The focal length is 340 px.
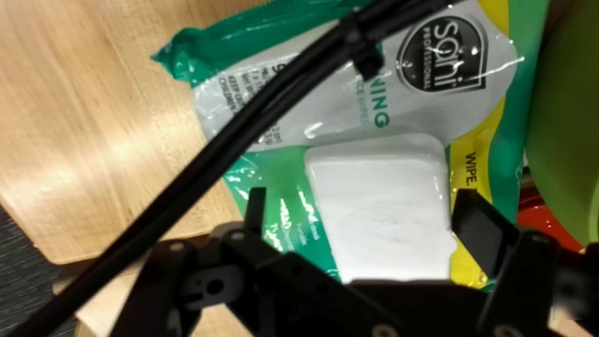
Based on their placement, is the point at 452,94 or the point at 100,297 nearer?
the point at 452,94

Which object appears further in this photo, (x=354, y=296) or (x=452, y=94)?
(x=452, y=94)

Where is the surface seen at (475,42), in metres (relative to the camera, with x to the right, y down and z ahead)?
(0.068, -0.049, 0.133)

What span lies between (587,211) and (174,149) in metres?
0.20

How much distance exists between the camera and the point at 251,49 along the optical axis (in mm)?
136

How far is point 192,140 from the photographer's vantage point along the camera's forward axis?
19.4 centimetres

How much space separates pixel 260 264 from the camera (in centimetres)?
9.8

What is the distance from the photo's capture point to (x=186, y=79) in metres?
0.14

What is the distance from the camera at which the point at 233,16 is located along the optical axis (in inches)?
5.52

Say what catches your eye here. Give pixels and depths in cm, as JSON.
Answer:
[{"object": "green wipes packet", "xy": [327, 124], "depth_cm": 14.8}]

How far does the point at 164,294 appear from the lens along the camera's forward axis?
8.9 cm

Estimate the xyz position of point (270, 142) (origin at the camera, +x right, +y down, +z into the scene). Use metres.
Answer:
(-0.013, -0.012, 0.154)

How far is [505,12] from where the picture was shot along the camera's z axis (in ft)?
0.43

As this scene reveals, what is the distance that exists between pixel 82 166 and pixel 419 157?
181 millimetres

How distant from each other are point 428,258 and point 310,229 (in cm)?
6.1

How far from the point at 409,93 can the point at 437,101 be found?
0.01 m

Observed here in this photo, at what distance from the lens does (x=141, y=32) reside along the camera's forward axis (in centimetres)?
16.2
